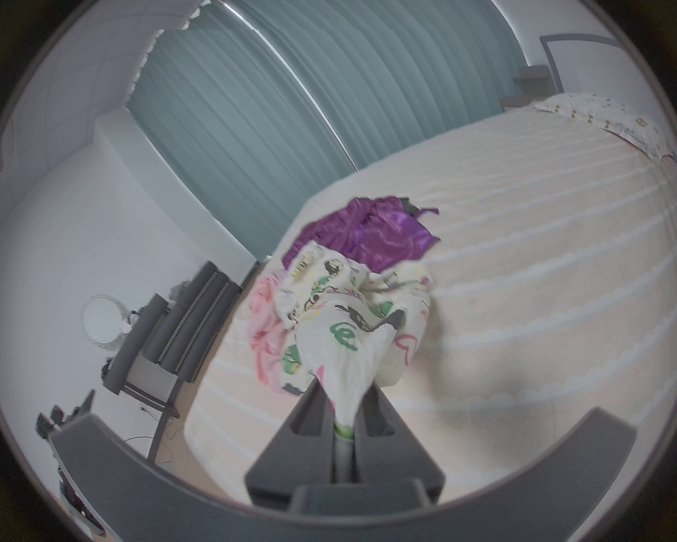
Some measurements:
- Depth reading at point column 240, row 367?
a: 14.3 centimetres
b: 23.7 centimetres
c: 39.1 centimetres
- c
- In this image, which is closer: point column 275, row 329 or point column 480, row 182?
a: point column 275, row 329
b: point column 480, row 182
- a
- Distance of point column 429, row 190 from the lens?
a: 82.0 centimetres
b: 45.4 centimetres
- b
